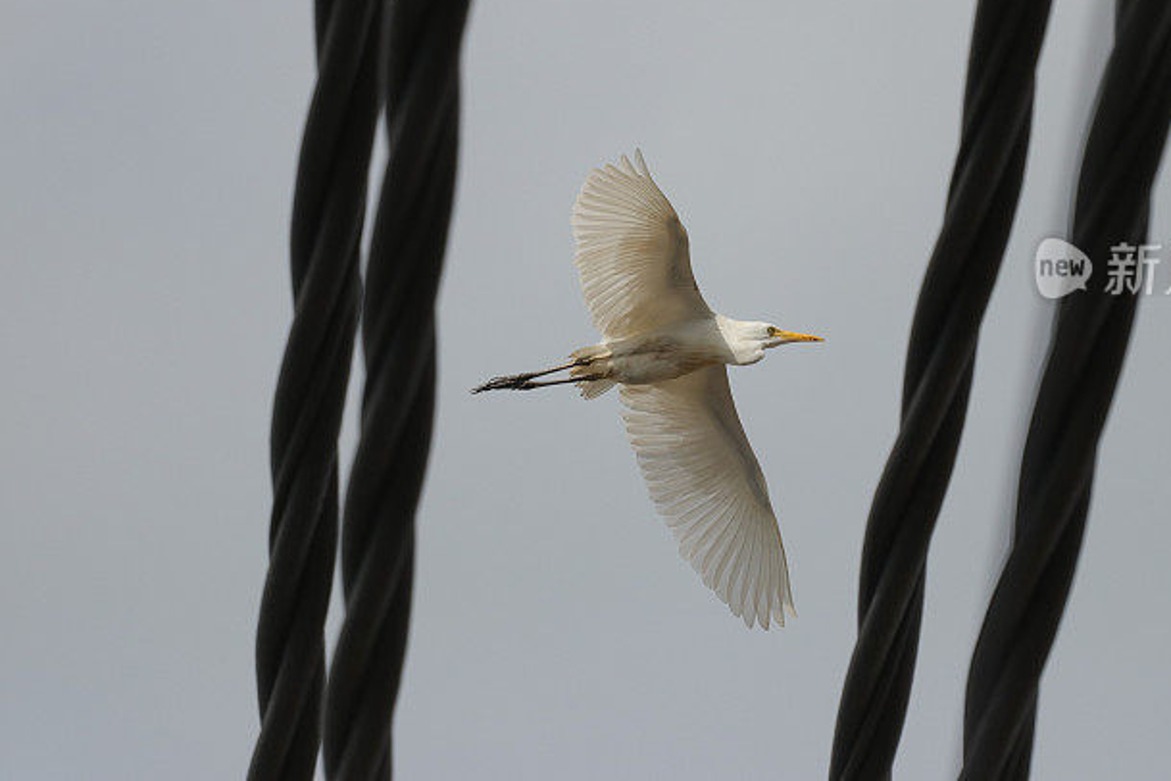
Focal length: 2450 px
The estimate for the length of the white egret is 84 centimeters.
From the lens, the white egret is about 430 centimeters away.
